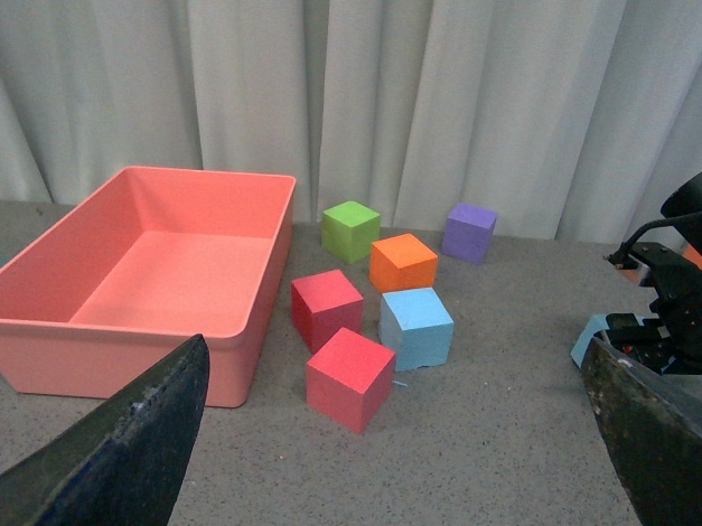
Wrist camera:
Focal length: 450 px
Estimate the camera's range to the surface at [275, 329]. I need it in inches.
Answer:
20.2
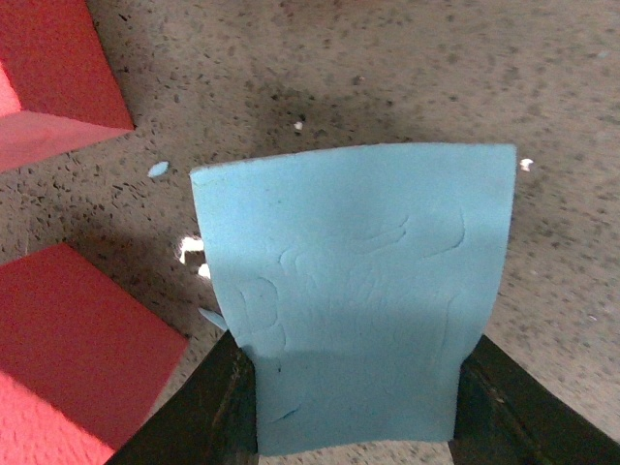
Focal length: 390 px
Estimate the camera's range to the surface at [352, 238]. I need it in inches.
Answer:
2.8
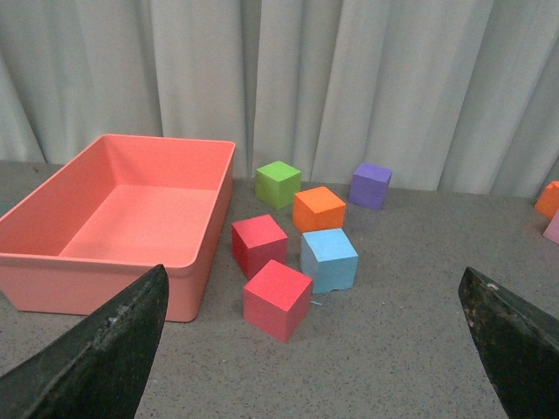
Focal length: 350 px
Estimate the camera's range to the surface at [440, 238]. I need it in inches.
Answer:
23.5
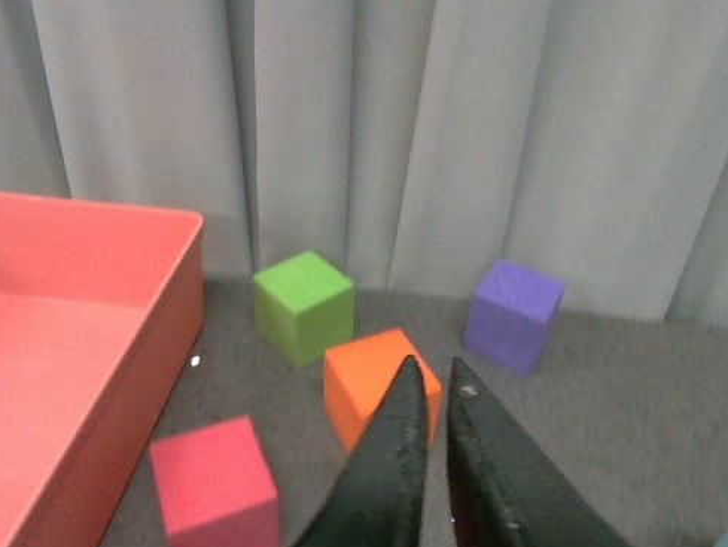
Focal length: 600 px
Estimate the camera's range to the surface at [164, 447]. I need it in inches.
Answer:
13.7
